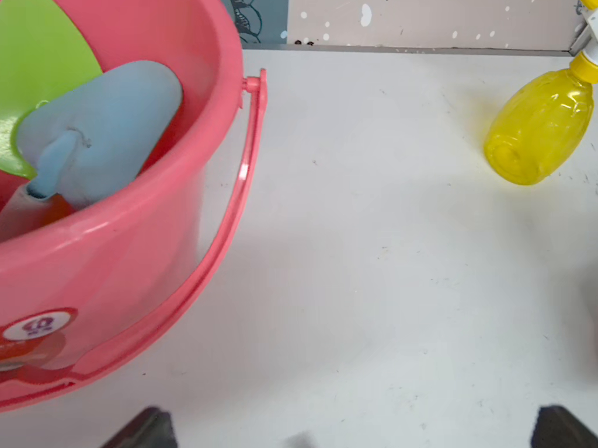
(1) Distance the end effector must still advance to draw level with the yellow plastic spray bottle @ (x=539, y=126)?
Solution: about 13.1 inches
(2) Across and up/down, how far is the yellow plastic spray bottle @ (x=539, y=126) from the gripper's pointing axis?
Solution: 7.5 inches right / 1.3 inches down
